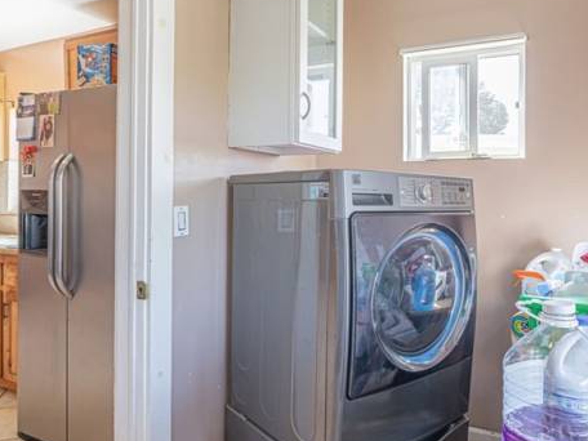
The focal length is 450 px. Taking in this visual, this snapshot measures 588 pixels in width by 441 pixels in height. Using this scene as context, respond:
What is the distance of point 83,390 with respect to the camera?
7.37 ft

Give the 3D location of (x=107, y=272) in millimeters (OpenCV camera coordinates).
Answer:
(-778, 219, 2104)

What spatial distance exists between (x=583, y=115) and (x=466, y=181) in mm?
792

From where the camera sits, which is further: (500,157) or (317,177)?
(500,157)

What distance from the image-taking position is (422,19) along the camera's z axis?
230 centimetres

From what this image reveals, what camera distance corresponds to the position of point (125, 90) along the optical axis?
5.36 ft

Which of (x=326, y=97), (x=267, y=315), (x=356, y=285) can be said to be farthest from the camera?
(x=326, y=97)

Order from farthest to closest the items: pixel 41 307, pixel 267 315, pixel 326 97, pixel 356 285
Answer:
pixel 41 307 > pixel 326 97 > pixel 267 315 > pixel 356 285

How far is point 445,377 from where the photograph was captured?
1636mm

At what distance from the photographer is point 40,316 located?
95.1 inches

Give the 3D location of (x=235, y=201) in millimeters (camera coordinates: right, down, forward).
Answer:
(-225, -80, 1907)

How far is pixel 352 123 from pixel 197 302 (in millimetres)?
1312

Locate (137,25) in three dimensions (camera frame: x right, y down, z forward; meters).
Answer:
(-0.51, -0.66, 1.59)

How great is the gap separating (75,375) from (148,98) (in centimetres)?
139

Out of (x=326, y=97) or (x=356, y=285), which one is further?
(x=326, y=97)

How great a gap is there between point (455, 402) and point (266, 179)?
44.2 inches

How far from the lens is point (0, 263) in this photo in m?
3.04

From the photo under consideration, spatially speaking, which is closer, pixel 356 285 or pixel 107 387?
pixel 356 285

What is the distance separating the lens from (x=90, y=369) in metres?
2.20

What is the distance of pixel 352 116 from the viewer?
2536mm

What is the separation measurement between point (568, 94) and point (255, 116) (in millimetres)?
1455

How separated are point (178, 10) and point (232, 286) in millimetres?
1082

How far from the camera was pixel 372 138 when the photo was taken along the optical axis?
248cm
